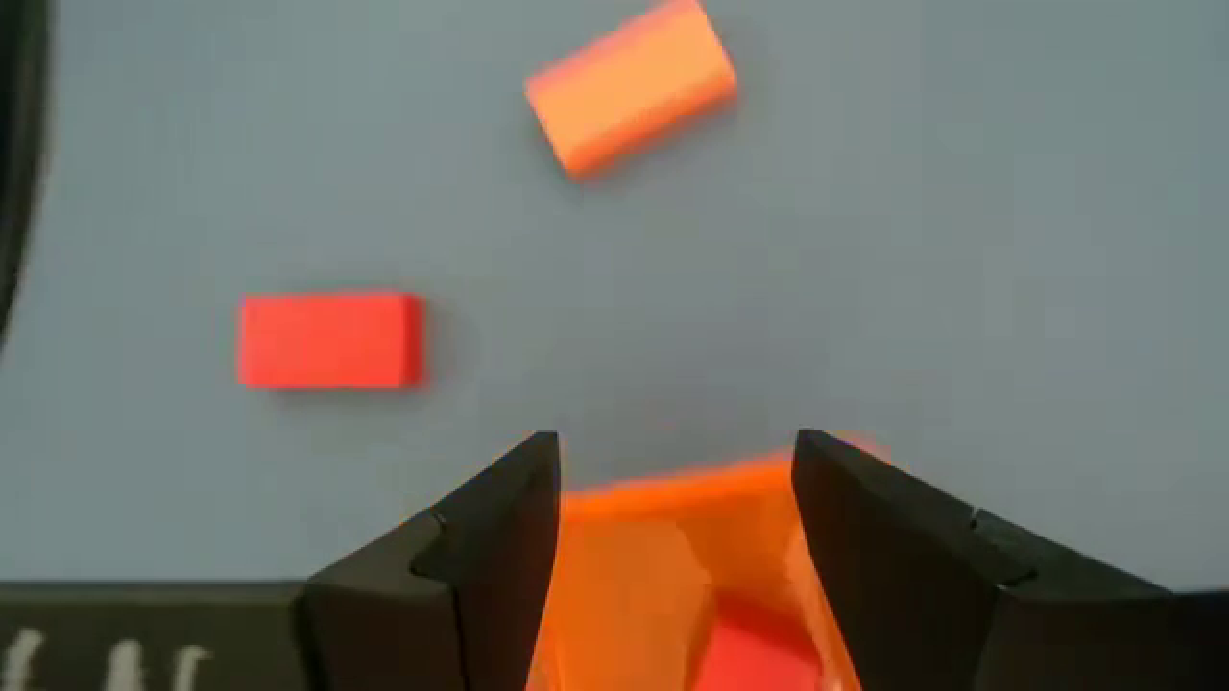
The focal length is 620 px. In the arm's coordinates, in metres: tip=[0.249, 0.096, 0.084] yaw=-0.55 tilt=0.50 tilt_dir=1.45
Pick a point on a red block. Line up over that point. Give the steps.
Red block: at (757, 643)
Spot straight below the gripper: (714, 433)
Gap right in the image ≈ 0.012 m
Gap up in the image ≈ -0.055 m
Image right, in the arm's axes = (cos(yaw), sin(yaw)) = (cos(-0.55), sin(-0.55)) = (0.853, -0.523)
Image up, in the arm's axes = (-sin(yaw), cos(yaw)) = (0.523, 0.853)
Move = gap right × image right + gap up × image up = 0.012 × (0.853, -0.523) + (-0.055) × (0.523, 0.853) = (-0.019, -0.053) m
New position = tip + move = (0.249, 0.096) + (-0.019, -0.053) = (0.230, 0.043) m
Length of the move = √((-0.019)² + (-0.053)²) = 0.056 m
Lined up already (within 0.02 m)? 0.056 ≥ 0.02, so no
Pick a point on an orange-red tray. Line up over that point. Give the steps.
Orange-red tray: at (653, 557)
Spot straight below the gripper: (714, 433)
Gap right in the image ≈ -0.019 m
Gap up in the image ≈ -0.038 m
Image right, in the arm's axes = (cos(yaw), sin(yaw)) = (cos(-0.55), sin(-0.55)) = (0.853, -0.523)
Image up, in the arm's axes = (-sin(yaw), cos(yaw)) = (0.523, 0.853)
Move = gap right × image right + gap up × image up = -0.019 × (0.853, -0.523) + (-0.038) × (0.523, 0.853) = (-0.036, -0.022) m
New position = tip + move = (0.249, 0.096) + (-0.036, -0.022) = (0.213, 0.074) m
Length of the move = √((-0.036)² + (-0.022)²) = 0.042 m
Lined up already (within 0.02 m)? 0.042 ≥ 0.02, so no
